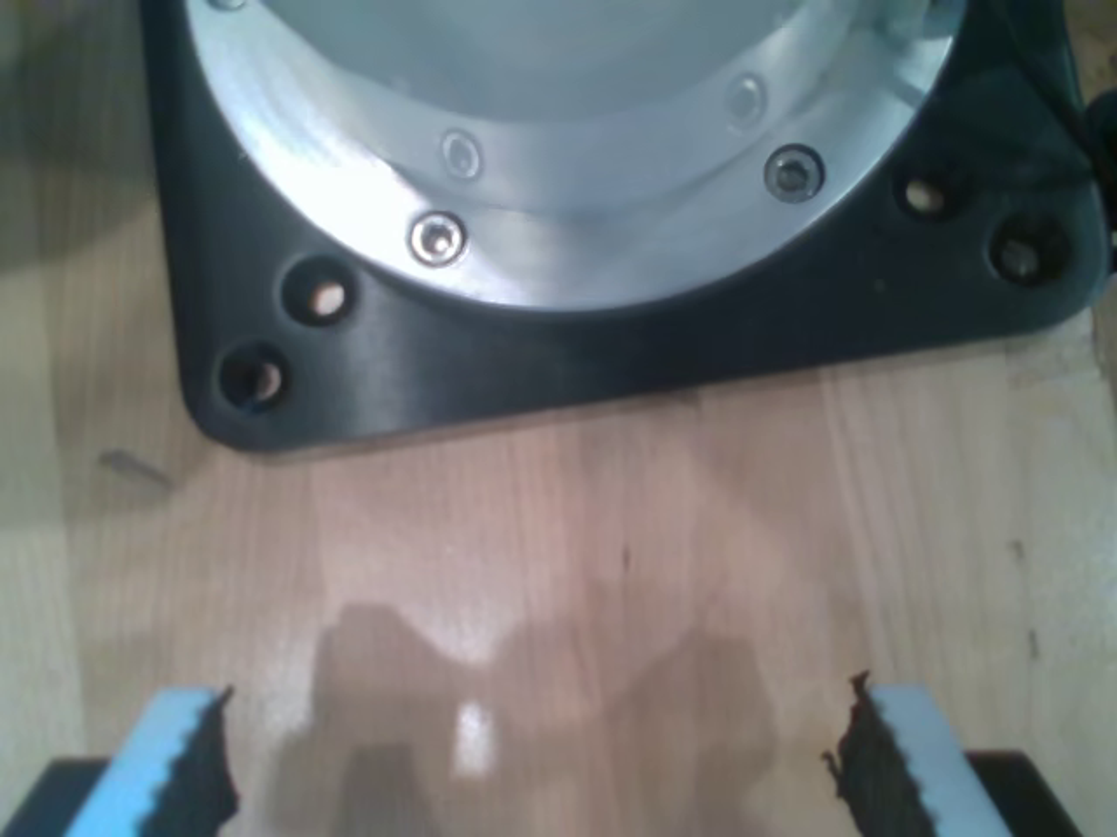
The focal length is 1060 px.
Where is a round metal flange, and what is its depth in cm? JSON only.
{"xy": [599, 149], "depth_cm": 11.2}
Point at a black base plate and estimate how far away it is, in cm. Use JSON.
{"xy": [882, 279], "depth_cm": 16.1}
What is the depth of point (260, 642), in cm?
17.4
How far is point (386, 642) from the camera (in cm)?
17.1
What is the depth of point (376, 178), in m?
0.16
